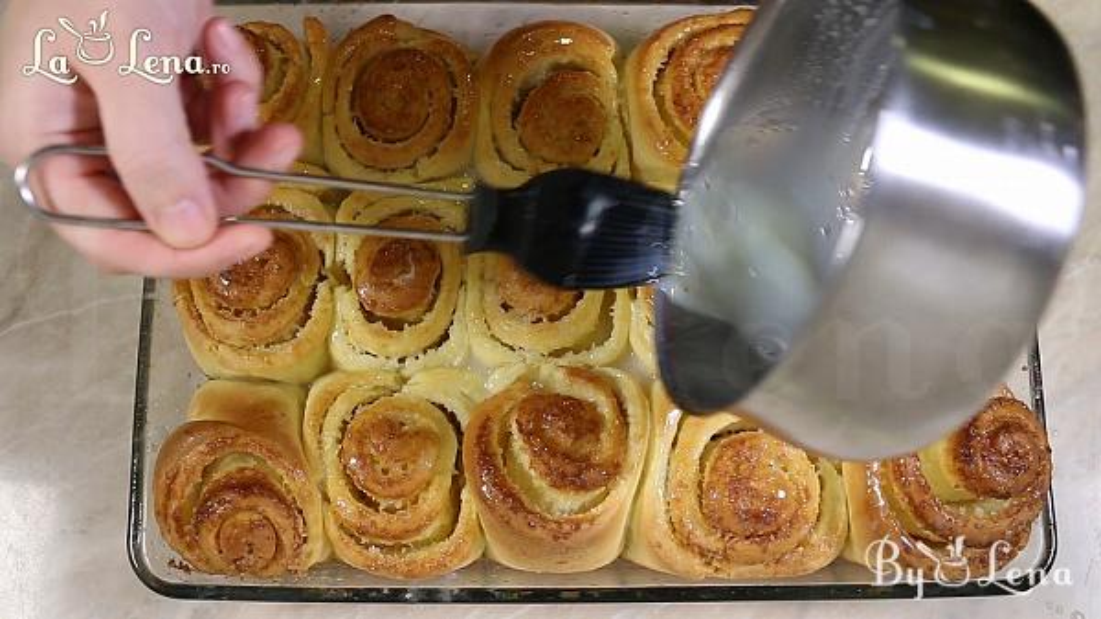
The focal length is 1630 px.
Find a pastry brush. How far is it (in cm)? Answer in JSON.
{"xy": [500, 223], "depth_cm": 52.7}
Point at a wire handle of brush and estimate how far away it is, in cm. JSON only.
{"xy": [241, 171], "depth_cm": 49.0}
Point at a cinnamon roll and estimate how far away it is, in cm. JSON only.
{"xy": [733, 502], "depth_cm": 57.9}
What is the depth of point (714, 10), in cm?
63.9
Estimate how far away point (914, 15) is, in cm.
41.2
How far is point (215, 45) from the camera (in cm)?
50.6
